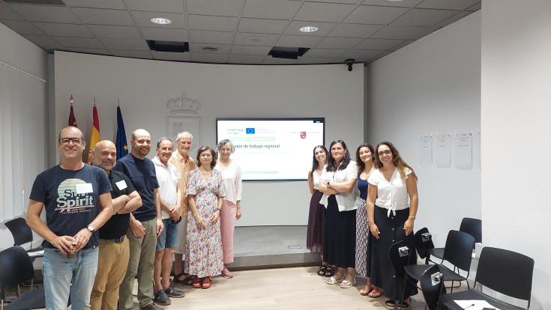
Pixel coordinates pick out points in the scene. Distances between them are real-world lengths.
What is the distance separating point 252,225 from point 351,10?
3.74m

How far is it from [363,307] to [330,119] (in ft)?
11.4

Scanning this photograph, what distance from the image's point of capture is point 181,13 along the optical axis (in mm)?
3965

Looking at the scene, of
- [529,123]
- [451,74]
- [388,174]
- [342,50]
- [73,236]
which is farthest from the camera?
[342,50]

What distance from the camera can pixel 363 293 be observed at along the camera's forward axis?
3.72 meters

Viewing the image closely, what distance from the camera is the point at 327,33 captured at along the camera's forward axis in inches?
184

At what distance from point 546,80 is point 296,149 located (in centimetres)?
403

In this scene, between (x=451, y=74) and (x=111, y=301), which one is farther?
(x=451, y=74)

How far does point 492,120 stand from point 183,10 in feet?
10.1

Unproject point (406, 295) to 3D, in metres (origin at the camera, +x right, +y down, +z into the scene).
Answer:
(1.17, 1.25, 3.33)

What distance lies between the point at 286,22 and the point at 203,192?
213cm

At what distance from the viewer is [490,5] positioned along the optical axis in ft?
9.79

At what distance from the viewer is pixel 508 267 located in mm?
2572

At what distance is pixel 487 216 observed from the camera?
3008mm

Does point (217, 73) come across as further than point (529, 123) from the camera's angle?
Yes

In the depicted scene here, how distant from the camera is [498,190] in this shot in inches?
114

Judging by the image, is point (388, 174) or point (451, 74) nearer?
point (388, 174)

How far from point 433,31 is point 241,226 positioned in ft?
13.2

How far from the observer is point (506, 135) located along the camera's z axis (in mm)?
2818

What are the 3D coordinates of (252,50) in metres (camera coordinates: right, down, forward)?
(-0.34, -1.52, 5.45)

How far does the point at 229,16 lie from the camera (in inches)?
160

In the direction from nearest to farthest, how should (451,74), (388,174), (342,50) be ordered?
(388,174), (451,74), (342,50)

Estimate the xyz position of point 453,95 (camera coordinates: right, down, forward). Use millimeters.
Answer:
(2061, -691, 4348)
